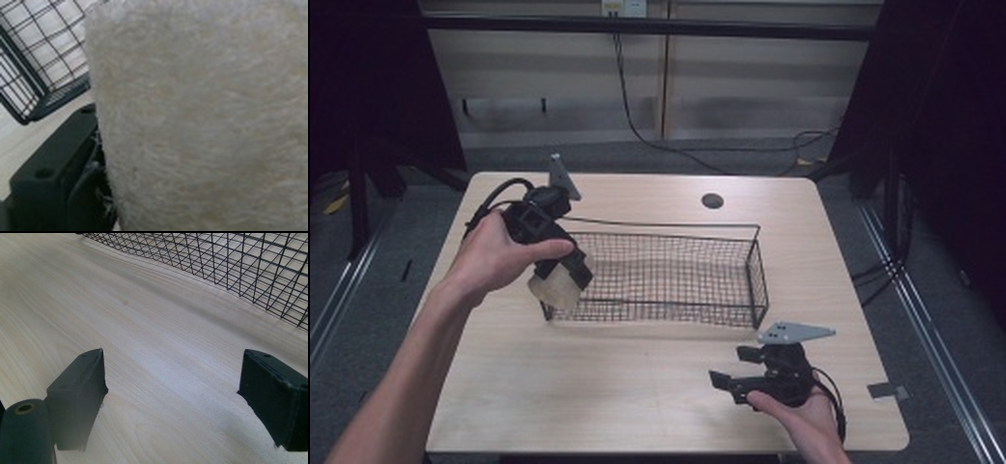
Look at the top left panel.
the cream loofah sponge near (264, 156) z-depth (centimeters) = 6
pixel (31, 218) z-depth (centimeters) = 7
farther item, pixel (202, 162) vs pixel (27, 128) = pixel (27, 128)
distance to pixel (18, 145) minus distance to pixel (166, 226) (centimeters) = 20
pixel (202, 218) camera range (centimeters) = 7
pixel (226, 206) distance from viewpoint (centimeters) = 7
